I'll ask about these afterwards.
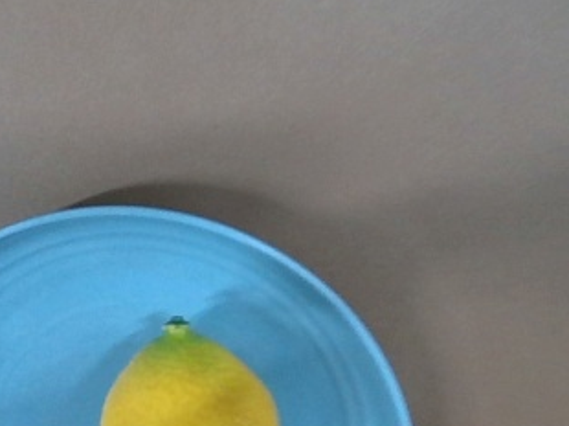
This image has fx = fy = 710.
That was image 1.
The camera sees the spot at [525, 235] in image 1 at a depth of 25.2 cm.
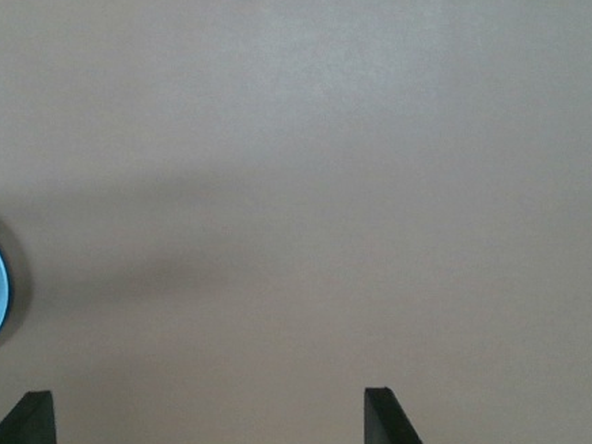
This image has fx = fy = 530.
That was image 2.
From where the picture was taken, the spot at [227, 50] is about 56.0 cm away.
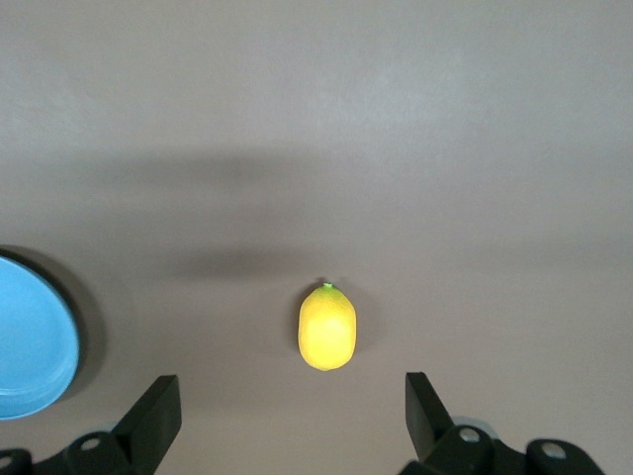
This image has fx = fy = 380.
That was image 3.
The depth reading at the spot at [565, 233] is 40.7 cm.
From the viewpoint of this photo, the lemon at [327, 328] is 36.8 cm away.
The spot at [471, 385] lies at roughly 45.4 cm from the camera.
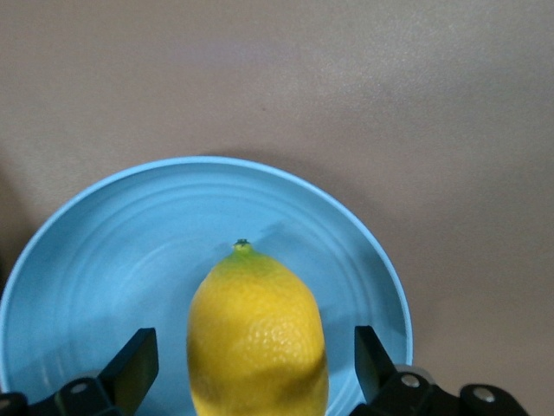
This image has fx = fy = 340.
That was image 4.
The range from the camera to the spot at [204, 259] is 16.5 cm.
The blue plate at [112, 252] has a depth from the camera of 16.0 cm.
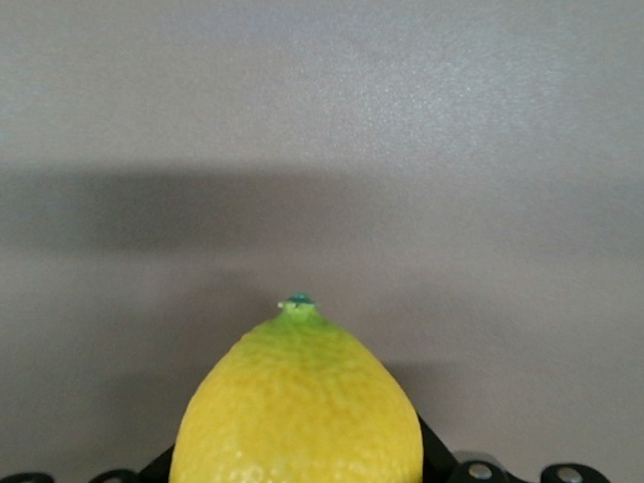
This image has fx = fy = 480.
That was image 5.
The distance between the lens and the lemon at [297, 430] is 9.4 cm.
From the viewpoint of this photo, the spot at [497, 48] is 15.9 cm away.
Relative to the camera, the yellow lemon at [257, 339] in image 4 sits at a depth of 11.9 cm.
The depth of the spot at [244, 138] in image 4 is 16.7 cm.
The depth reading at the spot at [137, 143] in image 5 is 16.4 cm.
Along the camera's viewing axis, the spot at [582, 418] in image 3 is 46.8 cm out.
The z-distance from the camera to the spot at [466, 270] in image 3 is 41.6 cm.
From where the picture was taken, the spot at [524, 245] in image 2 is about 63.9 cm away.
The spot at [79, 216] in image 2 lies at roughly 57.9 cm from the camera.
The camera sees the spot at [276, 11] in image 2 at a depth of 55.7 cm.
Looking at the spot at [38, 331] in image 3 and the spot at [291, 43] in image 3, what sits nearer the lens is the spot at [291, 43] in image 3.
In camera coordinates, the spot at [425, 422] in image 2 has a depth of 67.4 cm.
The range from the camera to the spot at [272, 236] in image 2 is 60.7 cm.
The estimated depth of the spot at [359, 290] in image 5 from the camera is 17.4 cm.
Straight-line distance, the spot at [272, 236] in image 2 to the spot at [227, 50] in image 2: 21.3 cm.
